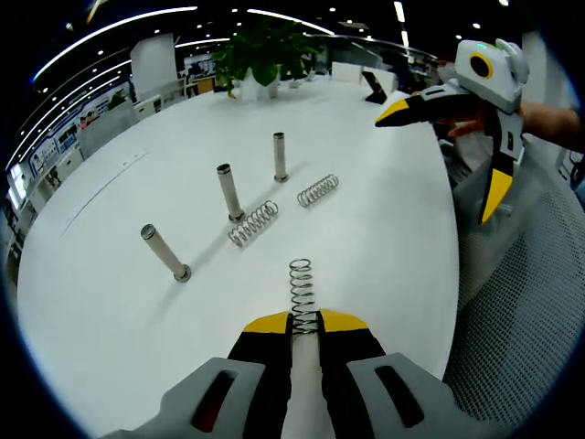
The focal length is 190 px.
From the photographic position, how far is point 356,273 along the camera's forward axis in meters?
0.149

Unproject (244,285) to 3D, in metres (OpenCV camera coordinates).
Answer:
(-0.043, 0.049, 0.140)

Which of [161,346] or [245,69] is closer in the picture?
[161,346]

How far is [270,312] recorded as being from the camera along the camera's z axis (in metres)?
0.127

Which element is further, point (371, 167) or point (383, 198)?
point (371, 167)

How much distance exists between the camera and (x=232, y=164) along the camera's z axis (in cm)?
26.0

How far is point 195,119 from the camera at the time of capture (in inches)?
17.77

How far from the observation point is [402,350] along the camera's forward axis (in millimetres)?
103

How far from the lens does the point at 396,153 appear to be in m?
0.304

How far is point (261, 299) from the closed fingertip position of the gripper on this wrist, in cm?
3.7

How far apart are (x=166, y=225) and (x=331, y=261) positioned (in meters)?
0.178

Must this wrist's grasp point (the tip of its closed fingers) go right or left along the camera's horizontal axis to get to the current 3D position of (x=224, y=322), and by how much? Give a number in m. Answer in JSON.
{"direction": "left", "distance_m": 0.058}

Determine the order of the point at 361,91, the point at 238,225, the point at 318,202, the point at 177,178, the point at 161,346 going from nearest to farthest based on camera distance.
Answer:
the point at 161,346
the point at 238,225
the point at 318,202
the point at 177,178
the point at 361,91

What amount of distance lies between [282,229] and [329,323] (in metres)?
0.106

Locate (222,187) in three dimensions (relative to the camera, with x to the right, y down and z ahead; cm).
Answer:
(-6.6, -3.0, 15.5)

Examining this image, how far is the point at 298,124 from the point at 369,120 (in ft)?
0.653

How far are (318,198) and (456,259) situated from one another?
0.553 feet

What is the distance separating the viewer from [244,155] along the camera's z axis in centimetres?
27.8

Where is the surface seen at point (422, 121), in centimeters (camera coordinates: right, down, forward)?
(14.6, -12.0, 17.4)

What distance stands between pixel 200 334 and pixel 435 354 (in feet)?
0.586

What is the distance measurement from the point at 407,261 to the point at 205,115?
1.993 ft

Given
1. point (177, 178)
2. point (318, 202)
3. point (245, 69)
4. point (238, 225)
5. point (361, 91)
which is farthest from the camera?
point (361, 91)

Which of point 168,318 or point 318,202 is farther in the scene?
point 318,202

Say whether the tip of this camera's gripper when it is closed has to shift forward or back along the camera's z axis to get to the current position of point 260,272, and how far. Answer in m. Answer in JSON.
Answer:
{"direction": "forward", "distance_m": 0.034}

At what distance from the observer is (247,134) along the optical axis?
0.334 m

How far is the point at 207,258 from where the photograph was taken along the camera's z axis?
0.155 metres

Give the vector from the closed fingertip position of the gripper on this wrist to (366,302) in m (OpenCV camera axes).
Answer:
(0.046, 0.002, 0.016)
